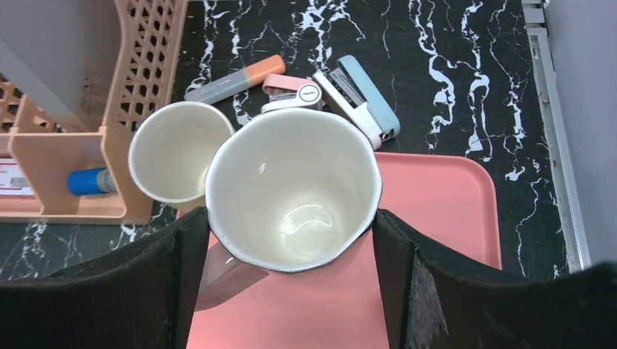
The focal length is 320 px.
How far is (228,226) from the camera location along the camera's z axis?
0.145 m

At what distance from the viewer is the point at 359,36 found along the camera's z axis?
382 millimetres

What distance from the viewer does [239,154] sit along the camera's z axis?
15.7 cm

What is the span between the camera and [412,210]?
312mm

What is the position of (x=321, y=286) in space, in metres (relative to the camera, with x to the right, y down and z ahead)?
(0.012, 0.104, 0.297)

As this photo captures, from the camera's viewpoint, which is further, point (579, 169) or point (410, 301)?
point (579, 169)

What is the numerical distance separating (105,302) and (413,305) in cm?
7.8

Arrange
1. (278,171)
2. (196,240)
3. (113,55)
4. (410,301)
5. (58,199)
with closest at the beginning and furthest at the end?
(410,301), (196,240), (278,171), (58,199), (113,55)

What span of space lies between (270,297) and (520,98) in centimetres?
33.4

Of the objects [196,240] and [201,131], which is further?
[201,131]

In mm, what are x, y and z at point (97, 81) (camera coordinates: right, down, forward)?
(-205, -90, 308)

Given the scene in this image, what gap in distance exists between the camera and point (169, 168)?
281 millimetres

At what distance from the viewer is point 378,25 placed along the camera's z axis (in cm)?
38.5

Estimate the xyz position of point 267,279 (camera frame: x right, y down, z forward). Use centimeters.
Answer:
(-3.8, 10.0, 30.2)

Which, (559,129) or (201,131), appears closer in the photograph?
(201,131)

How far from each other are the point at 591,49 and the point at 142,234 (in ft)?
1.660

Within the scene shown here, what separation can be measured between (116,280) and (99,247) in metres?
0.312

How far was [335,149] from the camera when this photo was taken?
0.529ft

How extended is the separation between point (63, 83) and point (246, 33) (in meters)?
0.213

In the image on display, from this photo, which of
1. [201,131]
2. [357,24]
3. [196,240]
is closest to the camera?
[196,240]

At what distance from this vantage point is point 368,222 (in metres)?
0.128

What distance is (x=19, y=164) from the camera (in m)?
0.273

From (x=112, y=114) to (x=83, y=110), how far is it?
0.032 meters
